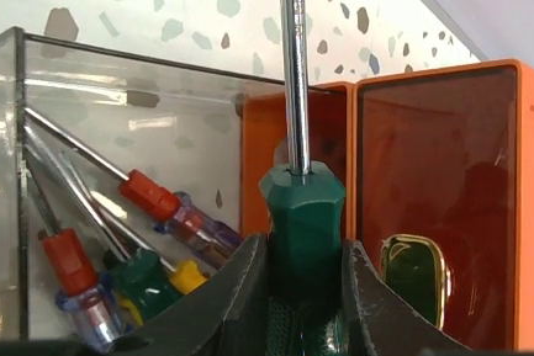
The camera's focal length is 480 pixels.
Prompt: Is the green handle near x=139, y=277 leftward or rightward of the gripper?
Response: left

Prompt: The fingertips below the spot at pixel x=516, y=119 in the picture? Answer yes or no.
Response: Yes.

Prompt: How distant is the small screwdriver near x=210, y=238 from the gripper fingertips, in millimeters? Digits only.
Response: 81

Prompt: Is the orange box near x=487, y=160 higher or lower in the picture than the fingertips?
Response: Higher.

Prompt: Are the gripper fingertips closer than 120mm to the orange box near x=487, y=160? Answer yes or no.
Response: Yes.

